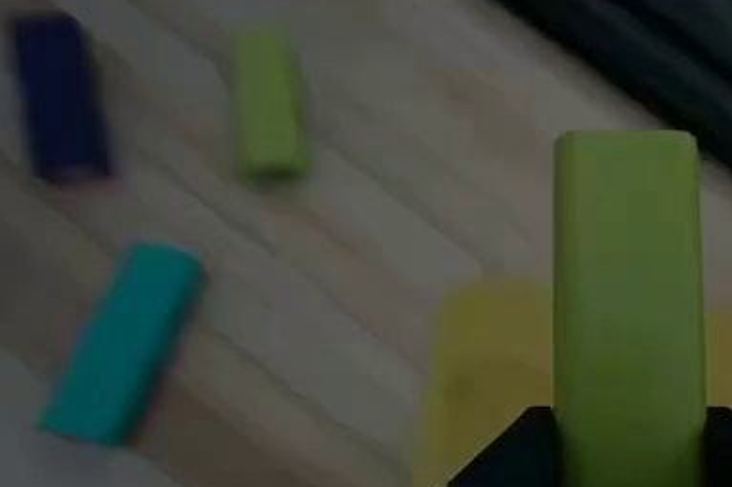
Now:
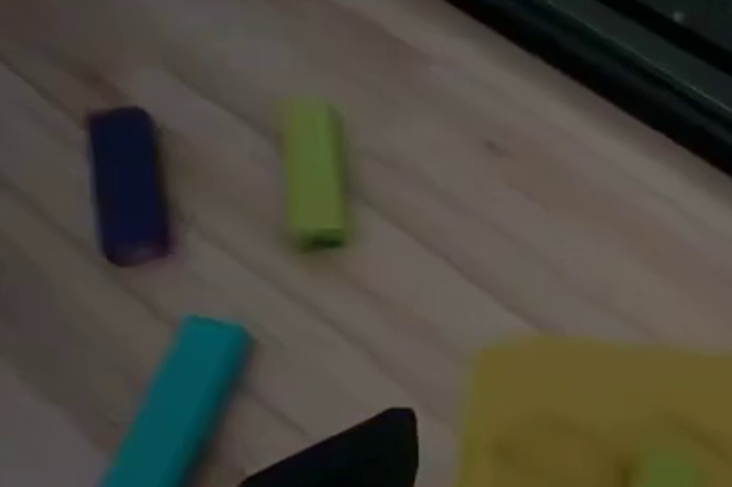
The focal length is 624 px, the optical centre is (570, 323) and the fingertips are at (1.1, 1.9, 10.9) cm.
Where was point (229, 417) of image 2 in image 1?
[181, 347]
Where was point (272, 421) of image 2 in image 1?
[227, 351]
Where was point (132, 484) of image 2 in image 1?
[80, 413]
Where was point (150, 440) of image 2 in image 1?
[98, 368]
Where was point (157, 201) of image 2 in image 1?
[94, 122]
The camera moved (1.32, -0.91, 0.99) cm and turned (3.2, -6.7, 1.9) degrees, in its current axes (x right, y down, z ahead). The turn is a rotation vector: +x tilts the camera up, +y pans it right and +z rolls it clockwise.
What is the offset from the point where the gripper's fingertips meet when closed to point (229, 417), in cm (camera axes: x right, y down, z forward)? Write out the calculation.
In image 1: (181, 347)
Lens distortion: small
With the camera's turn undone = (181, 347) rotated by (-3.2, 6.7, -1.9) degrees = (276, 390)
Parallax in x = 276 - 229 = 47 px
Pixels from centre = 276 - 570 = -294 px
Depth = (focal length * move right - pixels from centre * move ahead) / parallax = (624 * 1.32 - (-294) * 0.99) / 47 = (823.68 - (-291.06)) / 47 = 1114.74 / 47 = 23.7 cm
Right of the camera = (x - centre x) * depth / focal length = (229 - 570) * 23.7 / 624 = -13.0 cm
Down from the camera = (y - centre y) * depth / focal length = (417 - 323) * 23.7 / 624 = 3.6 cm
Offset = (right, down, depth) - fingertips = (-13.0, 3.6, 23.7) - (1.1, 1.9, 10.9) = (-14.1, 1.7, 12.8) cm
Is that point where the fingertips would close? no
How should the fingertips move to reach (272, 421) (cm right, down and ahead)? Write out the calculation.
In image 1: (227, 351)
Lens distortion: small
With the camera's turn undone = (227, 351) rotated by (-3.2, 6.7, -1.9) degrees = (317, 393)
Parallax in x = 317 - 272 = 45 px
Pixels from centre = 317 - 570 = -253 px
Depth = (focal length * move right - pixels from centre * move ahead) / parallax = (624 * 1.32 - (-253) * 0.99) / 45 = (823.68 - (-250.47)) / 45 = 1074.15 / 45 = 23.9 cm
Right of the camera = (x - centre x) * depth / focal length = (272 - 570) * 23.9 / 624 = -11.4 cm
Down from the camera = (y - centre y) * depth / focal length = (421 - 323) * 23.9 / 624 = 3.8 cm
Offset = (right, down, depth) - fingertips = (-11.4, 3.8, 23.9) - (1.1, 1.9, 10.9) = (-12.5, 1.9, 13.0) cm
Is that point where the fingertips would close? no
